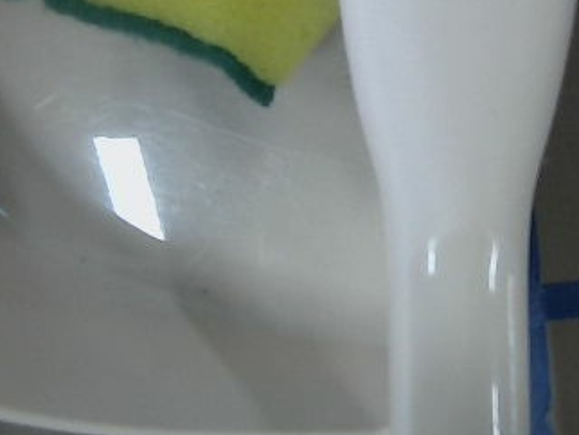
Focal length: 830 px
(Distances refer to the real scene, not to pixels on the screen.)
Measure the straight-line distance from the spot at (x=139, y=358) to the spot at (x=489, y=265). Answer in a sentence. The 3D distance between the spot at (x=139, y=358) and the spot at (x=489, y=265) comes to 98 mm.
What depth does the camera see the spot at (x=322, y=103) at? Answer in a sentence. In camera coordinates, the spot at (x=322, y=103) has a depth of 184 mm.
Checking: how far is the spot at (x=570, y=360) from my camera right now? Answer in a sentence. The distance between the lens and the spot at (x=570, y=360) is 204 mm.
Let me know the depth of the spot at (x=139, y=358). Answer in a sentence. Looking through the camera, the spot at (x=139, y=358) is about 197 mm away.
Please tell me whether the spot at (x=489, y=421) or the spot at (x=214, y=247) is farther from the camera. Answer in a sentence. As for the spot at (x=489, y=421) and the spot at (x=214, y=247), the farther away is the spot at (x=214, y=247).
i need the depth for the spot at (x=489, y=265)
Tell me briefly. The spot at (x=489, y=265) is at a depth of 129 mm.
